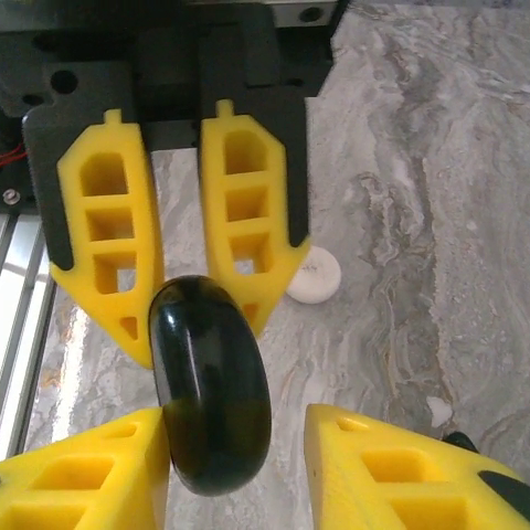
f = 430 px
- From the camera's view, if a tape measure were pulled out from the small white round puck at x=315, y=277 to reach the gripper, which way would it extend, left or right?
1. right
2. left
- 2. left
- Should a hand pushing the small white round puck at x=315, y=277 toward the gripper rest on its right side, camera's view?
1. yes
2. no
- 1. yes
